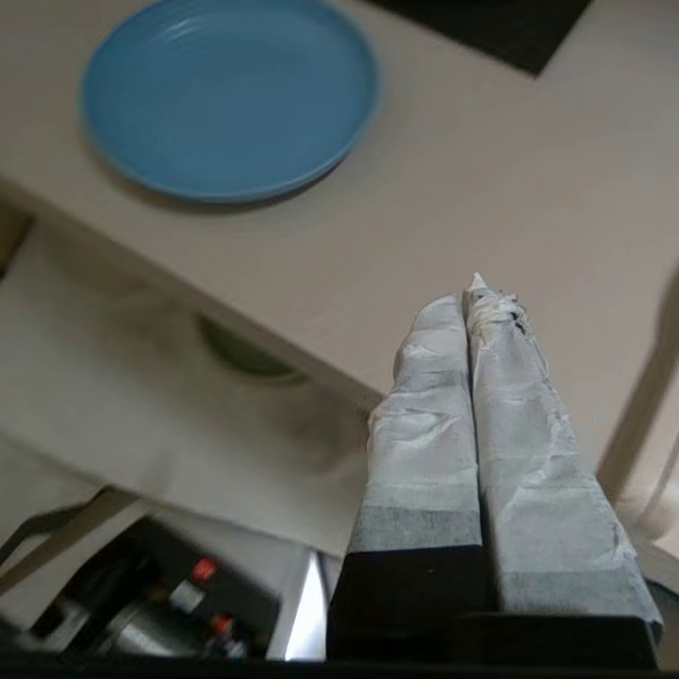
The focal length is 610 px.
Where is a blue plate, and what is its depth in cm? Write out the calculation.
Position in the image: (230, 83)
Opposite edges: (81, 101), (375, 101)
Size in pixels = 375 − 81 = 294 px
Physical size ≈ 18.6 cm
Distance from the camera = focal length × physical size ÷ size in pixels = 610 × 18.6 ÷ 294 = 38.6 cm
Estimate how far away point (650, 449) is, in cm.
29.3
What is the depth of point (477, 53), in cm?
42.8
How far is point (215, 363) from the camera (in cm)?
78.2
